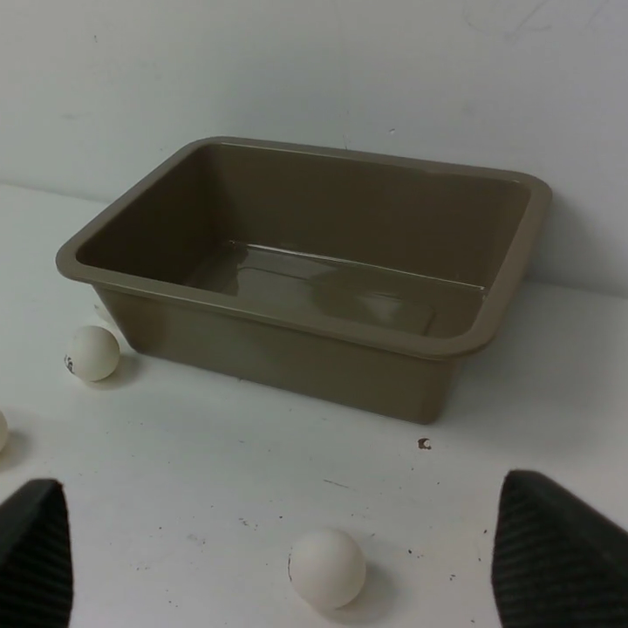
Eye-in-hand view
Query: Edge to edge, how wide is the white ball at x=325, y=559 in mm? Format: JSON
Result: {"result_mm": 40}
